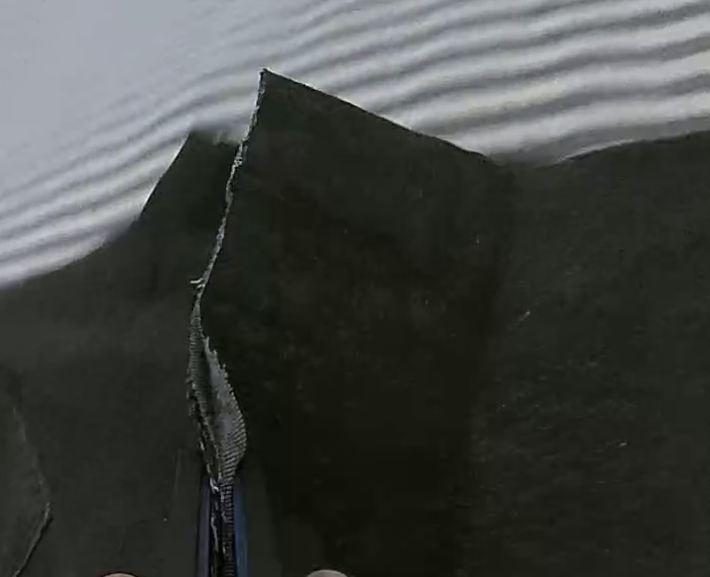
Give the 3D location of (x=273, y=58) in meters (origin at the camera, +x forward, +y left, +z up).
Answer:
(0.276, 0.036, 0.110)

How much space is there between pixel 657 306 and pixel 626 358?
0.016 meters

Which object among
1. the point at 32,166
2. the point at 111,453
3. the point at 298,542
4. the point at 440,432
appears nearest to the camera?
the point at 298,542

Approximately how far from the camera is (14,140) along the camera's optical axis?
375 millimetres

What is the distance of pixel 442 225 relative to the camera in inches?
7.06

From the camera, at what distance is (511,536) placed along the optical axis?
141mm

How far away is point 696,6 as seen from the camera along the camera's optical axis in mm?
191

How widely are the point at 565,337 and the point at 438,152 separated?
7.1cm

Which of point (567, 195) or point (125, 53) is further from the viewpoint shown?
point (125, 53)

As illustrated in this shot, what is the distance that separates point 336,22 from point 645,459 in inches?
8.94

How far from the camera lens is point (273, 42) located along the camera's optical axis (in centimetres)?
28.3

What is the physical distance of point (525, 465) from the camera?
0.481ft

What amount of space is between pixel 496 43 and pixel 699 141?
91 mm

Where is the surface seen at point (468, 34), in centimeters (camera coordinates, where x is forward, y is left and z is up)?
(23.1, -5.0, 10.2)

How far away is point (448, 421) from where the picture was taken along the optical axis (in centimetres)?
16.0

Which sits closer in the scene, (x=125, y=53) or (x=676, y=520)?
(x=676, y=520)

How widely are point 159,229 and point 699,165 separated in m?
0.198

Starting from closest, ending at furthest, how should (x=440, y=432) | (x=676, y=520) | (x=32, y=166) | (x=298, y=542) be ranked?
(x=298, y=542) < (x=676, y=520) < (x=440, y=432) < (x=32, y=166)

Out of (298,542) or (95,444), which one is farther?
(95,444)

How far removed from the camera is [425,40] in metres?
0.239

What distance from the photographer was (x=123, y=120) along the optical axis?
0.314m

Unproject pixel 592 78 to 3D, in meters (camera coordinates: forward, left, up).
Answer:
(0.197, -0.088, 0.073)

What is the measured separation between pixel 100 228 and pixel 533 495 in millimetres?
231
